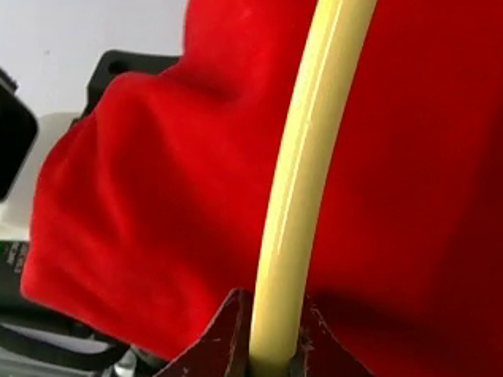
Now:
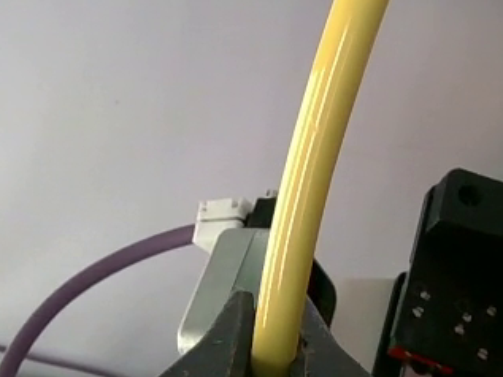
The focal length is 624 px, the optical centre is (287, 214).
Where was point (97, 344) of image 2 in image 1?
hidden
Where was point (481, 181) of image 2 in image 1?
moved
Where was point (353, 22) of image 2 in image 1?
moved
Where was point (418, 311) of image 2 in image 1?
moved
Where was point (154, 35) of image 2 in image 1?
out of view
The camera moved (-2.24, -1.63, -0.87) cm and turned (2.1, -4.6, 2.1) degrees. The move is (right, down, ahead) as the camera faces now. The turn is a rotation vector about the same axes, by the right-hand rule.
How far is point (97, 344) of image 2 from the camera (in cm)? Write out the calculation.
Same point in image 1: hidden, so can't triangulate
Depth by eye ≈ 89.7 cm
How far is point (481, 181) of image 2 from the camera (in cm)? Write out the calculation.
Same point in image 1: it moved, so can't triangulate
Depth by eye ≈ 20.0 cm
